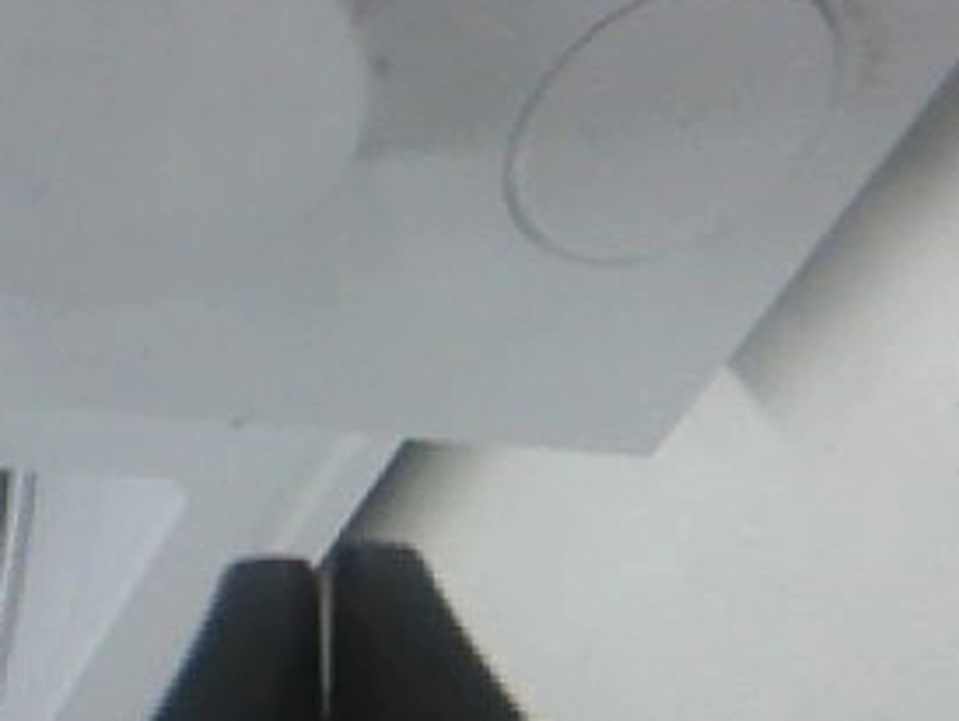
gripper opening for the round button at (691, 99) (cm):
3
lens-to-round button at (691, 99) distance (cm):
17
